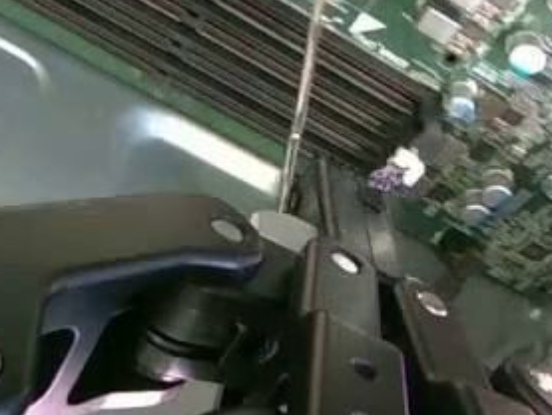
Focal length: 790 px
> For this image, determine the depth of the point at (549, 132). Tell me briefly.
Depth: 215 mm.
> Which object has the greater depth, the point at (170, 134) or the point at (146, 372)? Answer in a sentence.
It's the point at (170, 134).
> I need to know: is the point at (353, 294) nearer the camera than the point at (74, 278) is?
No
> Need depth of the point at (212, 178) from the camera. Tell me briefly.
227 mm from the camera.
